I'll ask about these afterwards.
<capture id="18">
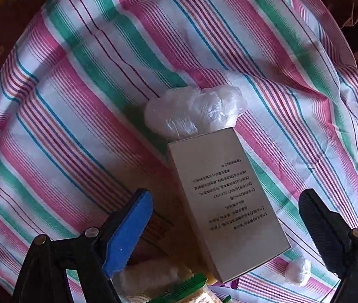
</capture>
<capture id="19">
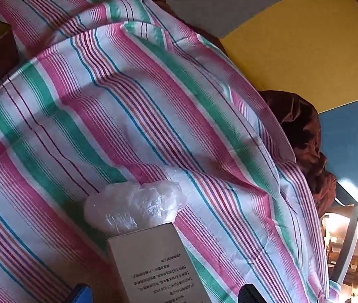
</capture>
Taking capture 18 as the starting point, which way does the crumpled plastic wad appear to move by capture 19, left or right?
left

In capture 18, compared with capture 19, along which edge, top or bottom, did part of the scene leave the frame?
top

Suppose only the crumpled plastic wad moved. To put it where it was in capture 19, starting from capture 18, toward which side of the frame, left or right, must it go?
left

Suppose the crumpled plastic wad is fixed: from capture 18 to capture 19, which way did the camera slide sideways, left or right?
right

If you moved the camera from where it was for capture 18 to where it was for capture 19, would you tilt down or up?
up

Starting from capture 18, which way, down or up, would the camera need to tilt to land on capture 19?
up

